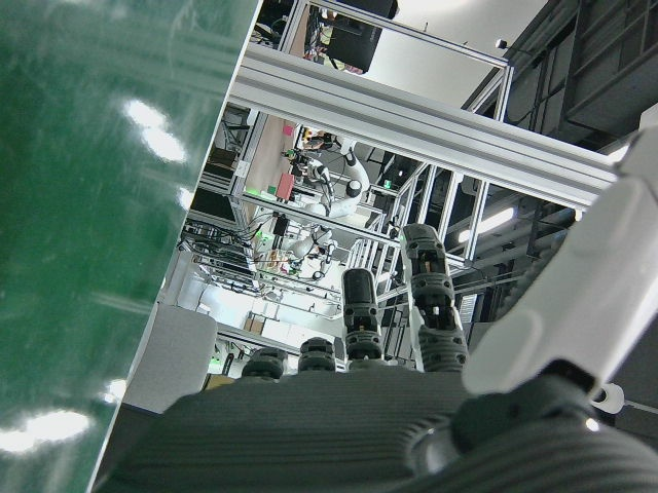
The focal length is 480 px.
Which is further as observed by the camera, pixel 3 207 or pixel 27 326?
pixel 27 326

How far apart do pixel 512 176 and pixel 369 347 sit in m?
0.358

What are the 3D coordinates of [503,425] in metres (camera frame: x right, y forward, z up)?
(0.027, 0.076, -0.028)

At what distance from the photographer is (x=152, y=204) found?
0.205 m

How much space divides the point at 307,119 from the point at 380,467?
0.465m

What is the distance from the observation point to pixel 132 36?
0.455 feet

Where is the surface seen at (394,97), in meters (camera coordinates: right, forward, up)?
(0.068, 0.509, 0.163)

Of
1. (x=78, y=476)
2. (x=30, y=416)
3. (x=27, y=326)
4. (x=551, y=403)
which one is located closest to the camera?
(x=551, y=403)

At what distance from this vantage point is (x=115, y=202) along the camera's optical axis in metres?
0.166

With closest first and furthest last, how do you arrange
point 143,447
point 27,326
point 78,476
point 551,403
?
point 551,403, point 143,447, point 27,326, point 78,476

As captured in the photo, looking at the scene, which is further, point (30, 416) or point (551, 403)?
point (30, 416)

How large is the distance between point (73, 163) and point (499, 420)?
4.77 inches

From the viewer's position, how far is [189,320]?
1.893 m

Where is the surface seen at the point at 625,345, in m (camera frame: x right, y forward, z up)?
(0.046, 0.075, -0.015)

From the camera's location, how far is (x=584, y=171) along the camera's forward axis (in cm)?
52.3

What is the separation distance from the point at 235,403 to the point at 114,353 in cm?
14.3

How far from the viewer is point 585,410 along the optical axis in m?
0.071

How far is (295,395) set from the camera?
10.1 centimetres

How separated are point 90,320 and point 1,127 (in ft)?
0.325

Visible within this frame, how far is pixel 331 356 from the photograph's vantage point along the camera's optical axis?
217mm

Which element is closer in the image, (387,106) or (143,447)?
(143,447)

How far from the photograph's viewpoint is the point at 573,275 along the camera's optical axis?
77 mm

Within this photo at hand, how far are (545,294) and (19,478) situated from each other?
0.175m
